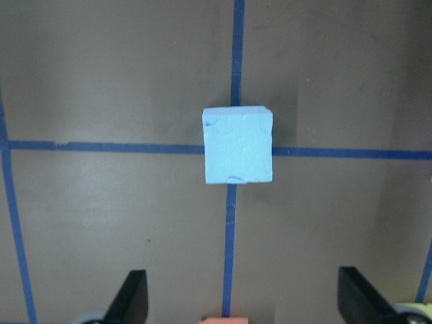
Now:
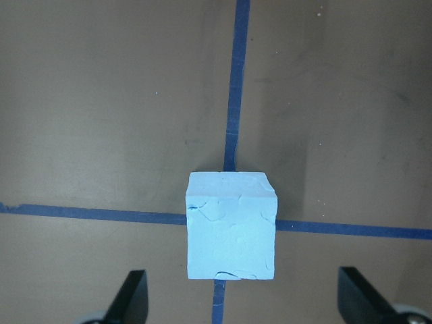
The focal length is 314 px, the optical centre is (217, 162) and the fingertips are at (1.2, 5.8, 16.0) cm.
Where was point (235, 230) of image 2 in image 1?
[241, 142]
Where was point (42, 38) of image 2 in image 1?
[83, 2]
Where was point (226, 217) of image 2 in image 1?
[233, 131]
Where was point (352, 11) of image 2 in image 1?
out of view
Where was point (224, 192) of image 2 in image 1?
[231, 113]
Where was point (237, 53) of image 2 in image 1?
[238, 5]
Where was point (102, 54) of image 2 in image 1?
[130, 12]
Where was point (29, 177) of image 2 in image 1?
[74, 118]
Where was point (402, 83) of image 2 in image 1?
[372, 25]
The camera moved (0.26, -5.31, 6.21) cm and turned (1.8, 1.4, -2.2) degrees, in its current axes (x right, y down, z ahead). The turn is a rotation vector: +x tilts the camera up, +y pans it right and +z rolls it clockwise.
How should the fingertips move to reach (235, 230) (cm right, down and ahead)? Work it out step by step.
In image 1: (241, 142)
Lens distortion: small
Corrected for the turn = (241, 142) rotated by (-1.8, -1.4, 2.2) degrees = (234, 153)
Disparity in y = 153 - 230 = -77 px
Pixels from centre = 153 - 162 = -9 px
Depth = (focal length * move down - pixels from centre * move ahead) / disparity = (314 * (-5.31) - (-9) * 6.21) / (-77) = (-1667.34 - (-55.89)) / (-77) = -1611.45 / (-77) = 20.9 cm
Right of the camera = (x - centre x) * depth / focal length = (235 - 217) * 20.9 / 314 = 1.2 cm
Down from the camera = (y - centre y) * depth / focal length = (230 - 162) * 20.9 / 314 = 4.5 cm
From the fingertips = (right, down, depth) - fingertips = (1.2, 4.5, 20.9) - (1.2, 5.8, 16.0) = (0.0, -1.3, 4.9) cm
If I closed now, would that point be between the fingertips? no
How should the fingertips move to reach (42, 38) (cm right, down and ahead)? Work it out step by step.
In image 1: (83, 2)
Lens distortion: small
Corrected for the turn = (83, 2) rotated by (-1.8, -1.4, 2.2) degrees = (82, 8)
Disparity in x = 82 - 42 = 40 px
Pixels from centre = 82 - 217 = -135 px
Depth = (focal length * move right - pixels from centre * move ahead) / disparity = (314 * 0.26 - (-135) * 6.21) / 40 = (81.64 - (-838.35)) / 40 = 919.99 / 40 = 23.0 cm
Right of the camera = (x - centre x) * depth / focal length = (42 - 217) * 23.0 / 314 = -12.8 cm
Down from the camera = (y - centre y) * depth / focal length = (38 - 162) * 23.0 / 314 = -9.1 cm
From the fingertips = (right, down, depth) - fingertips = (-12.8, -9.1, 23.0) - (1.2, 5.8, 16.0) = (-14.0, -14.9, 7.0) cm
If I closed now, would that point be between the fingertips? no
